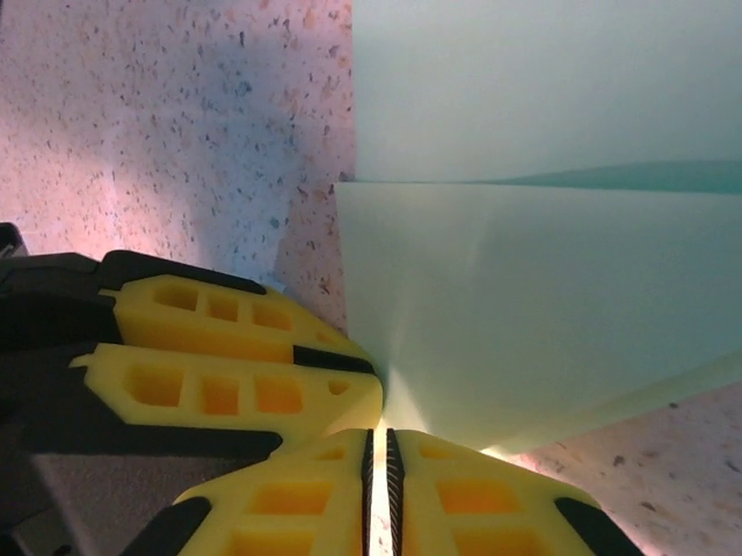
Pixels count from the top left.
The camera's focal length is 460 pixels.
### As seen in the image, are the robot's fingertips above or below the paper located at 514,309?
below

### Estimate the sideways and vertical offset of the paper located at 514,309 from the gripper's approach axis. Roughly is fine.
right 3 centimetres, then up 3 centimetres

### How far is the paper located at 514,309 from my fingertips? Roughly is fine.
about 4 centimetres

